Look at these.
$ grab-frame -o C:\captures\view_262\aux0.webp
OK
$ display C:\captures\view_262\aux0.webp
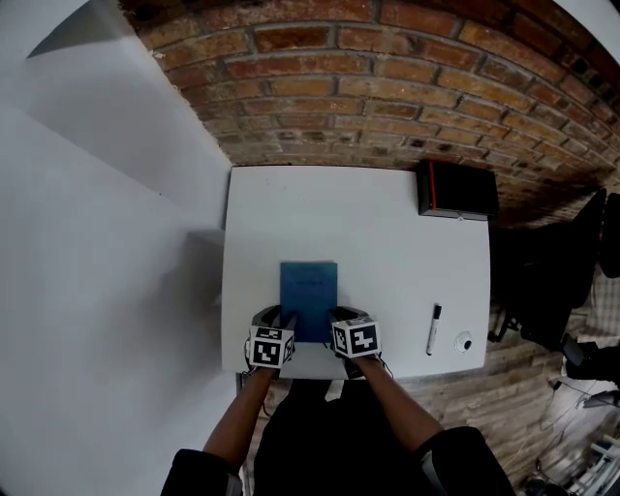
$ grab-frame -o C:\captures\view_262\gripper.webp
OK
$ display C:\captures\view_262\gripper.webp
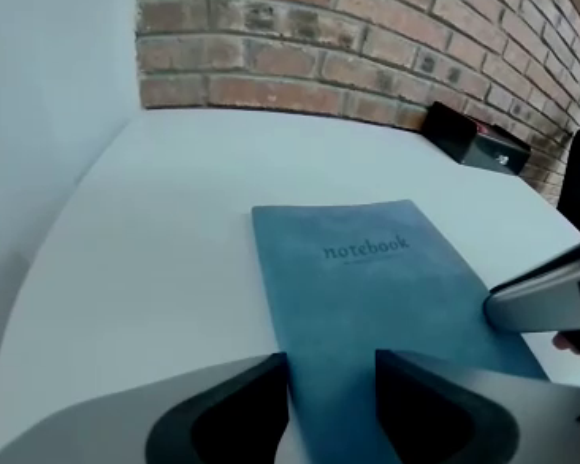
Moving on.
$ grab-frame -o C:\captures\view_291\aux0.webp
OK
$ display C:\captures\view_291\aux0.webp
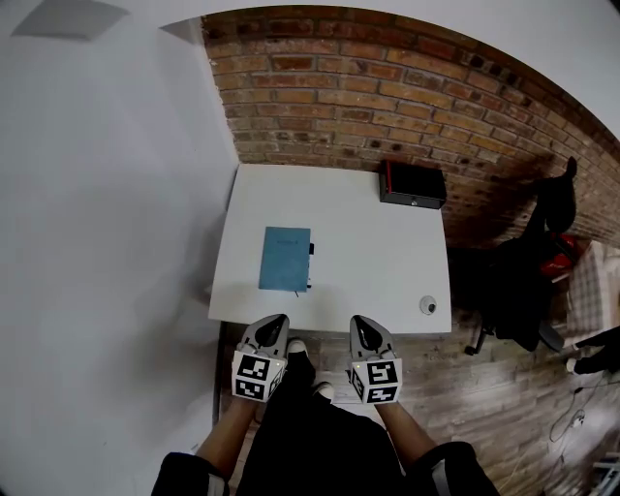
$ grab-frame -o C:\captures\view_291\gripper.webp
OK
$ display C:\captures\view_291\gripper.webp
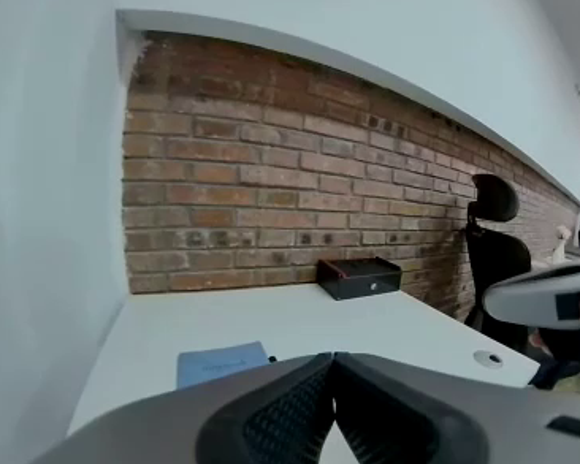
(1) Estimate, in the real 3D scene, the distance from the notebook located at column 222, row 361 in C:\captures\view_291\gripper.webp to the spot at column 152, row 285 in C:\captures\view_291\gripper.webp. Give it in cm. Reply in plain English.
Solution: My estimate is 36.0 cm.
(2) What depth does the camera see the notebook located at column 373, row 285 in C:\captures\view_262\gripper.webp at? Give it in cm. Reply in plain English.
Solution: 14.1 cm or so.
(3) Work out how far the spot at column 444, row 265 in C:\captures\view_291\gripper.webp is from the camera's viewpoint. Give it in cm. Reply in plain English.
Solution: About 101.0 cm from the camera.
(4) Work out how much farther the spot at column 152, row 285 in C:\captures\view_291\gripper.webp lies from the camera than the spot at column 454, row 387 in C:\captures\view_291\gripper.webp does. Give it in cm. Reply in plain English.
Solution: About 55.8 cm further away.
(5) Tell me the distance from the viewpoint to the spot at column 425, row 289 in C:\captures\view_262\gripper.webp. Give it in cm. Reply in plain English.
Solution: Somewhere near 14.0 cm.
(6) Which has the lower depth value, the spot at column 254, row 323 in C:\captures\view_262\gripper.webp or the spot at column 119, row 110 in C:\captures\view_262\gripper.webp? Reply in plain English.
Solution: The spot at column 254, row 323 in C:\captures\view_262\gripper.webp is closest.
